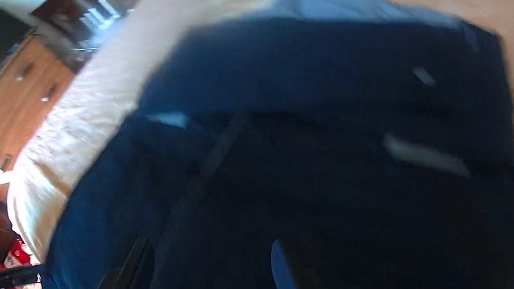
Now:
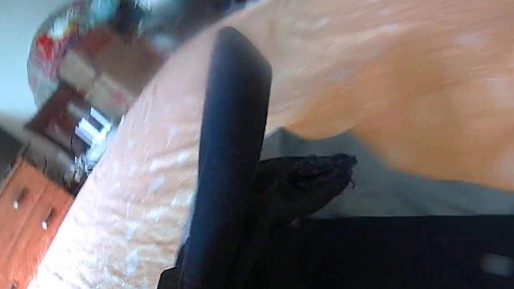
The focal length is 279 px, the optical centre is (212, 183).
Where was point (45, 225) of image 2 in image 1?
[45, 99]
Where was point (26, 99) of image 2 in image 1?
out of view
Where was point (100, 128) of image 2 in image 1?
[107, 16]
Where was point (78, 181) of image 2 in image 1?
[81, 60]
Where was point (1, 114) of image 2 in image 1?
[9, 2]
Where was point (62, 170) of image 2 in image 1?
[65, 52]
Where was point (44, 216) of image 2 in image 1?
[45, 90]
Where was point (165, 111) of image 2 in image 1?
out of view
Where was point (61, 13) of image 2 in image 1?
out of view
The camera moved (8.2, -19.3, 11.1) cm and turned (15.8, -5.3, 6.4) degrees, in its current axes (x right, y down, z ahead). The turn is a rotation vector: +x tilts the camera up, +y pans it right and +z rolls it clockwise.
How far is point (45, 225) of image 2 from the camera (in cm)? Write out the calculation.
Match in image 1: (45, 99)
Lens distortion: too large to triangulate
Depth ≈ 118.6 cm
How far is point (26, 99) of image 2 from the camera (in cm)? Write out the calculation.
Match in image 1: out of view, so can't triangulate
Depth ≈ 148.8 cm
